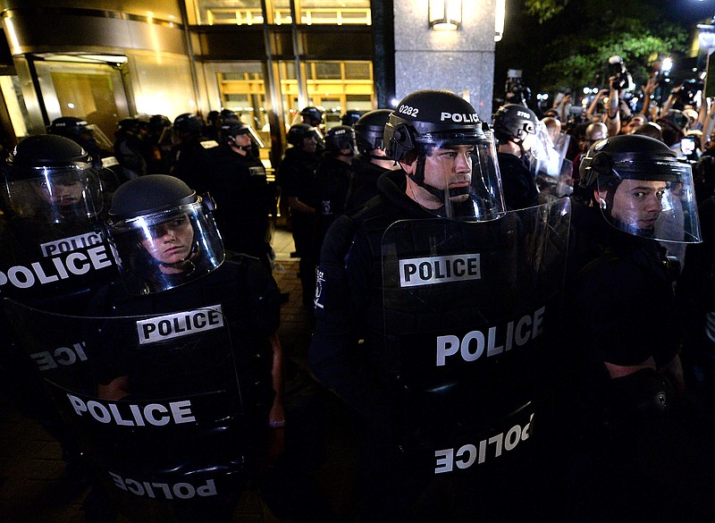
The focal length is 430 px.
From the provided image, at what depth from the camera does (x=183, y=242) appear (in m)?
2.04

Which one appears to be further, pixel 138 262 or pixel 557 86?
pixel 557 86

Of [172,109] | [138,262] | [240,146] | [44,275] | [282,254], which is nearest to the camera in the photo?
[138,262]

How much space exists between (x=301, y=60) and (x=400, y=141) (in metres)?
12.2

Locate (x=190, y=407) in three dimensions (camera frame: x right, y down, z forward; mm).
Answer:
(-605, 528, 1544)

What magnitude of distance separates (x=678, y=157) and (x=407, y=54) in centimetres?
417

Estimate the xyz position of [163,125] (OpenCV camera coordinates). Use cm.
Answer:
(-405, -283, 888)

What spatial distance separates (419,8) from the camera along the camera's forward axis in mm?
5484

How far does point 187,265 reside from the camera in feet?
6.72

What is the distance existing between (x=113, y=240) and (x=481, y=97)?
5485 mm

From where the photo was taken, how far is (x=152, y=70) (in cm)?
1183

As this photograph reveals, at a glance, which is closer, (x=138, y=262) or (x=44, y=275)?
(x=138, y=262)

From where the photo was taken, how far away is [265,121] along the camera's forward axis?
13.2 meters

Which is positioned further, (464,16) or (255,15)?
(255,15)

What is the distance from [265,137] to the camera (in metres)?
13.4

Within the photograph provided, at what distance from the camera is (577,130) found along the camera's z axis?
9344 millimetres

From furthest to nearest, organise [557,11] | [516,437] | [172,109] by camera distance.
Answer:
[557,11] > [172,109] > [516,437]

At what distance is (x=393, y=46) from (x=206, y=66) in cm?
896

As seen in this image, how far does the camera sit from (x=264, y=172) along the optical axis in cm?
541

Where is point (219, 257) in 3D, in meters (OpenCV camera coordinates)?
(-0.70, -0.02, 2.15)

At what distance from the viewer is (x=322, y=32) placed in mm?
12391

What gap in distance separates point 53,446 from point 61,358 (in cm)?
250

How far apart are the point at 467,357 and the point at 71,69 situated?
1411 cm
